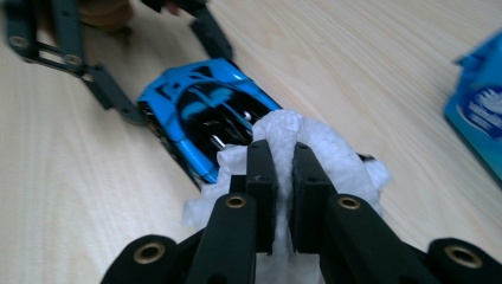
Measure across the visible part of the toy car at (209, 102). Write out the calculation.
Real size ≈ 6.8 cm
Edges: (167, 149), (239, 71)
Size in pixels = sqrt((239 - 167)^2 + (149 - 71)^2) = 106 px
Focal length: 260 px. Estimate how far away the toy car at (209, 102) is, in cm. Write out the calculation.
Distance = focal length * real size / size in pixels = 260 * 6.8 / 106 = 16.7 cm
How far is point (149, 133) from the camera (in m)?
0.166
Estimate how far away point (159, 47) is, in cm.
21.6
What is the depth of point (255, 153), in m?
0.090
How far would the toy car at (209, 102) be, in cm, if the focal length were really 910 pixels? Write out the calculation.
Distance = focal length * real size / size in pixels = 910 * 6.8 / 106 = 58.4 cm
